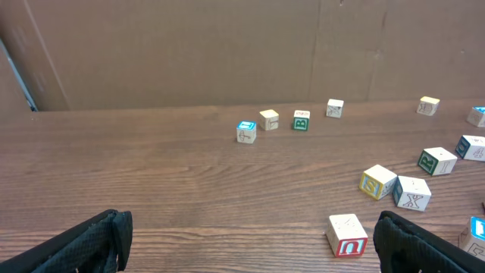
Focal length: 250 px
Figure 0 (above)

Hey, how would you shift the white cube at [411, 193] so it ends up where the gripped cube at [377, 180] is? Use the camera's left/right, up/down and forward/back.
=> left 31 mm, then up 12 mm, then forward 20 mm
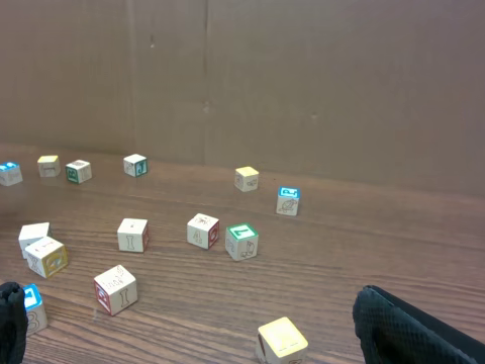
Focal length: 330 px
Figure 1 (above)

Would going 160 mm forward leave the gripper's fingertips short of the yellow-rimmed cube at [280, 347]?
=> nope
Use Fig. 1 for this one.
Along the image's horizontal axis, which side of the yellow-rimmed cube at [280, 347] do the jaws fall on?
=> left
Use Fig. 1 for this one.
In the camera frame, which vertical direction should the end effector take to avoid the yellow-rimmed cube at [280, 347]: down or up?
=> up
